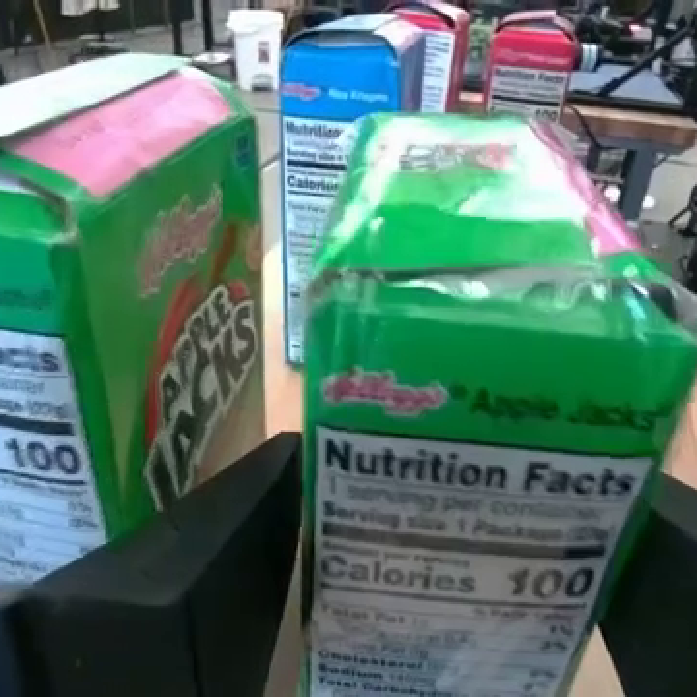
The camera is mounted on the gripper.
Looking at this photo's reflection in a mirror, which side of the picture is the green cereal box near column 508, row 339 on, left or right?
left

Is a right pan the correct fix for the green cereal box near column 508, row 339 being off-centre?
yes

